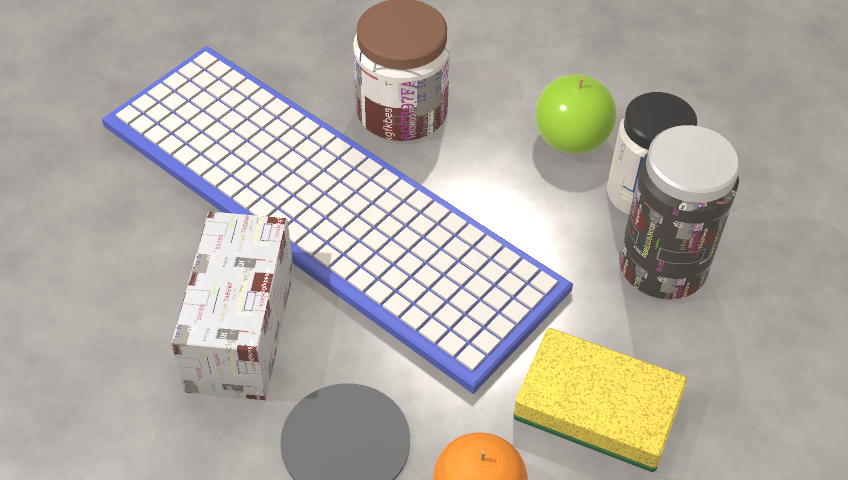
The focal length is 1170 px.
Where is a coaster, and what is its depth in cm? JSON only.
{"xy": [345, 435], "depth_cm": 87.9}
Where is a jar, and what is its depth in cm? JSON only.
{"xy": [401, 69], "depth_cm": 100.1}
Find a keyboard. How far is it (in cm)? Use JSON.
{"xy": [345, 215], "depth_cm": 99.4}
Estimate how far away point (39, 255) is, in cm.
98.4
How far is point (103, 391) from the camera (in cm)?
90.4
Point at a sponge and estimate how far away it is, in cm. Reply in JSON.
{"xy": [600, 399], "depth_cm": 87.3}
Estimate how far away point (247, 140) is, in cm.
105.0
